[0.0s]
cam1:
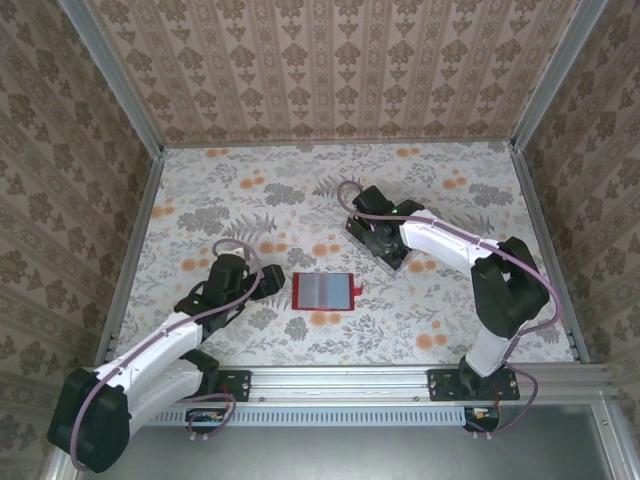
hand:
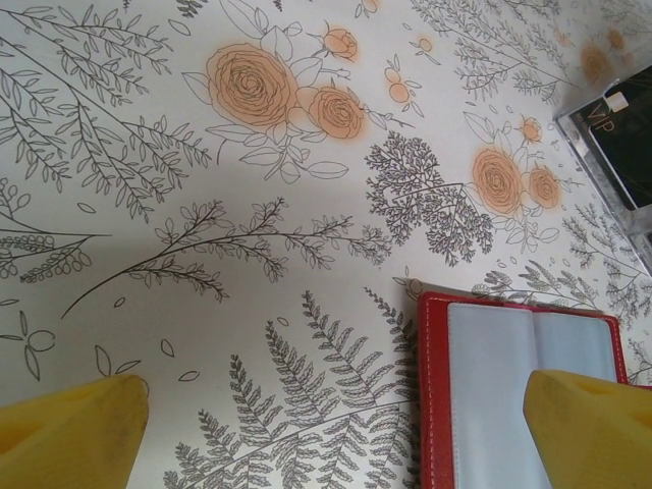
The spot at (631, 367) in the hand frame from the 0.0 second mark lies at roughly 10 in from the camera.
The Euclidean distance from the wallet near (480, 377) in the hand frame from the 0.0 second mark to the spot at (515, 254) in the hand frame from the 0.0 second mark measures 3 in.
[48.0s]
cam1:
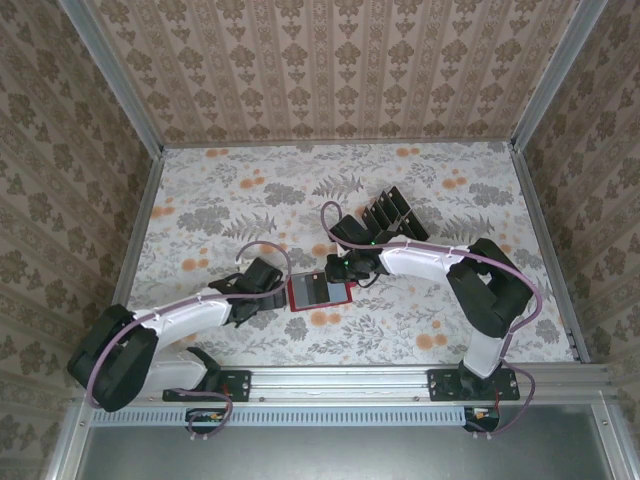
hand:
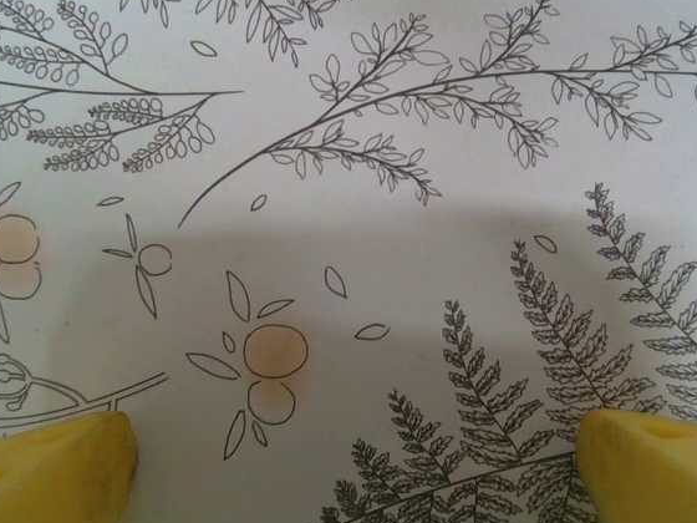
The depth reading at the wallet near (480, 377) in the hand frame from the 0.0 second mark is 7 in.
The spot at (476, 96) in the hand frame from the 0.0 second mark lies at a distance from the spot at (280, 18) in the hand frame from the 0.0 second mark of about 5 in.
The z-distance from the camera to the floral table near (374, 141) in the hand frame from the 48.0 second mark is 4 in.
